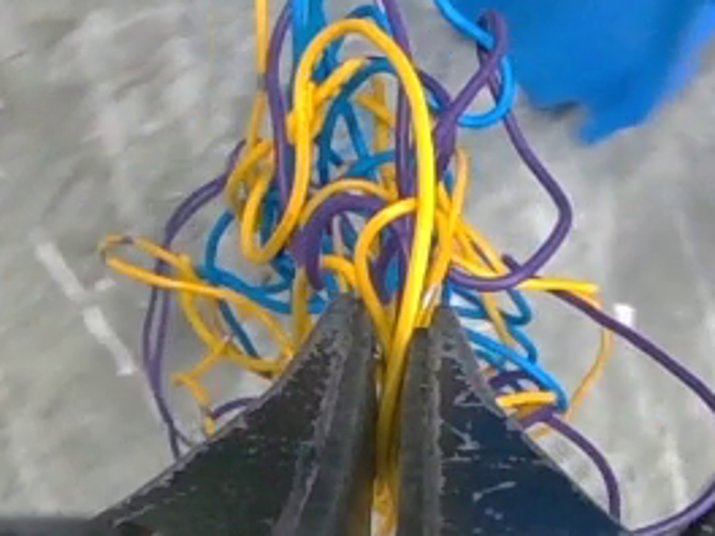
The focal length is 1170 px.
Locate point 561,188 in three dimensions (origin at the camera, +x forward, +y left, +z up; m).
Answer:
(0.449, -0.080, 0.031)

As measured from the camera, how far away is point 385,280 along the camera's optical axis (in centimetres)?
15.2

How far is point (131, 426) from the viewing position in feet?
1.128

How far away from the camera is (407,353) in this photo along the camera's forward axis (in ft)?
0.409

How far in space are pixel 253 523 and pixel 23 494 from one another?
26.0cm

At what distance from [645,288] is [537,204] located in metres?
0.060

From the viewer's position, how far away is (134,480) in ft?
1.119

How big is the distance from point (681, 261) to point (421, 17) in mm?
148

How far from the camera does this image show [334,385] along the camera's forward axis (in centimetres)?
11.2

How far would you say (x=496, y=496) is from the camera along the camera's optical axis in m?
0.086

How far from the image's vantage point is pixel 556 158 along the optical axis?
45.1 centimetres

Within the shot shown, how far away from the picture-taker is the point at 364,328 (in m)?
0.132

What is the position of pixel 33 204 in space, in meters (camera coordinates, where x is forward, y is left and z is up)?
(0.344, 0.092, 0.019)

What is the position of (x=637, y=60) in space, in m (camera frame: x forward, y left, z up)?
(0.394, -0.097, 0.072)

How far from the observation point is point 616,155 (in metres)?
0.468
